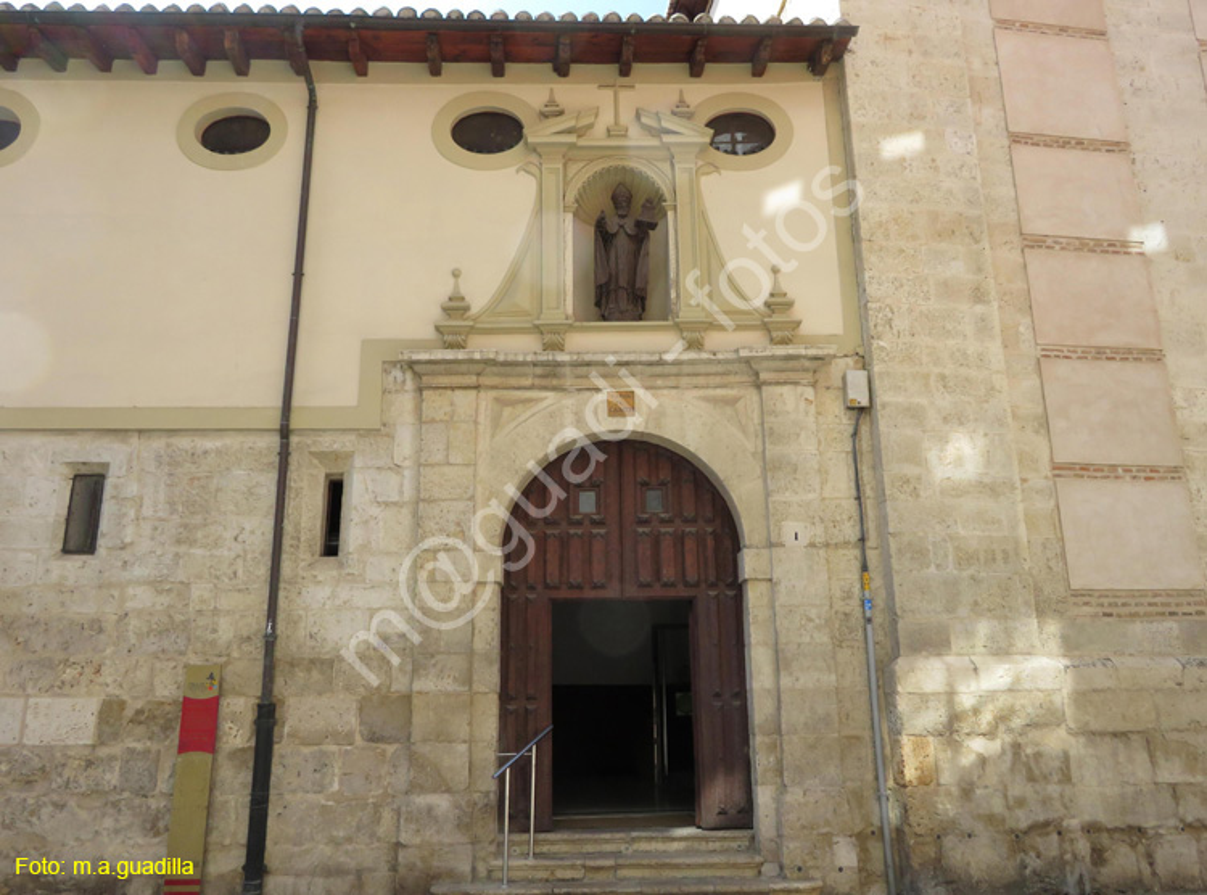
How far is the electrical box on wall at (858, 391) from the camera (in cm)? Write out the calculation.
Endpoints: (856, 368), (857, 409)
Actual size ≈ 29.7 cm
Apparent size = √((857 - 856)² + (409 - 368)²) = 41 px
Focal length ≈ 940 px
Depth = focal length · actual size / apparent size = 940 · 29.7 / 41 = 680.9 cm
